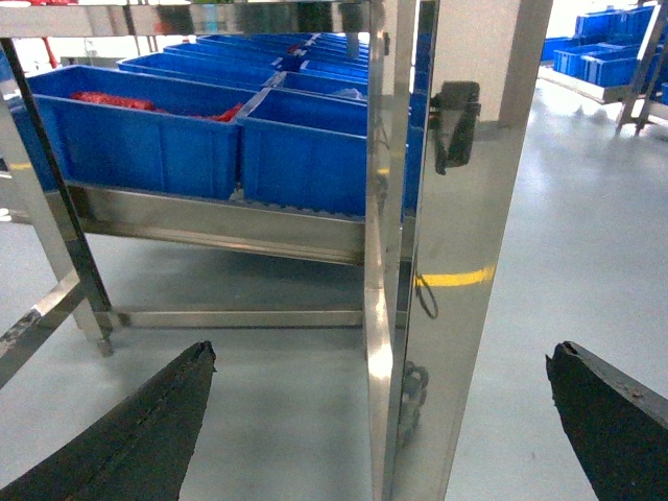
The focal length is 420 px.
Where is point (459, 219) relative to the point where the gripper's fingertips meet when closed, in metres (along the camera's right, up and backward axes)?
(0.041, 0.039, -0.075)

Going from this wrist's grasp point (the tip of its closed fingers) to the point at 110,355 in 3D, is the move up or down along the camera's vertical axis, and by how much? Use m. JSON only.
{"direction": "down", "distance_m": 0.191}

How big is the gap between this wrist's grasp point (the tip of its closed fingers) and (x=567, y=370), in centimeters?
4.2

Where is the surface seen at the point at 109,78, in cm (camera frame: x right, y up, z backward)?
(-60.2, 46.3, -106.8)

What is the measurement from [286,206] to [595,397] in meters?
0.85

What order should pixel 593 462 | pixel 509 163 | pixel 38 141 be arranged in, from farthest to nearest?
1. pixel 38 141
2. pixel 509 163
3. pixel 593 462

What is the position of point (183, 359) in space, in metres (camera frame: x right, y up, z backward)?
(-0.035, -0.023, -0.092)

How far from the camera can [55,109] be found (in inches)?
31.11

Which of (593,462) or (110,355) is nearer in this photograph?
(593,462)

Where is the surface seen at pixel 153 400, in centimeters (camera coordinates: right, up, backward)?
(-3.6, -2.7, -7.9)

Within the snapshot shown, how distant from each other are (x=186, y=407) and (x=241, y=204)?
814 millimetres

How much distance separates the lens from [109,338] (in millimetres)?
949

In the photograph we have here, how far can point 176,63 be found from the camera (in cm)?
149.8

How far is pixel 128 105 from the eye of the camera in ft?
3.46

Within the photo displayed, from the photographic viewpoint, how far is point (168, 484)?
0.08m

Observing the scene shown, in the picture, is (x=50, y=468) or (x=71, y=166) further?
(x=71, y=166)

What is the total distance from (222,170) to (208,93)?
359 millimetres

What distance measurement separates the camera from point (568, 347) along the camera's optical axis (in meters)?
0.09

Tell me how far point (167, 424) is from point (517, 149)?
0.15m

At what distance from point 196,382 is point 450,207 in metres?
0.12

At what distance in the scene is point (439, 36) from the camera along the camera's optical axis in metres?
0.14

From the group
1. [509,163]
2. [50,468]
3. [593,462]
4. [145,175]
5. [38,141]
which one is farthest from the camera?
[145,175]

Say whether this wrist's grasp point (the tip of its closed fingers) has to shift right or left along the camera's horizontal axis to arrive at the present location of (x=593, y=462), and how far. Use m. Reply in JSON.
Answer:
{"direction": "right", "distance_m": 0.043}

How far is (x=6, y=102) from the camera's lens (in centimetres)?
63.8

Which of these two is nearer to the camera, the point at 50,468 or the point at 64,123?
the point at 50,468

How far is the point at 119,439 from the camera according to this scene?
0.228 feet
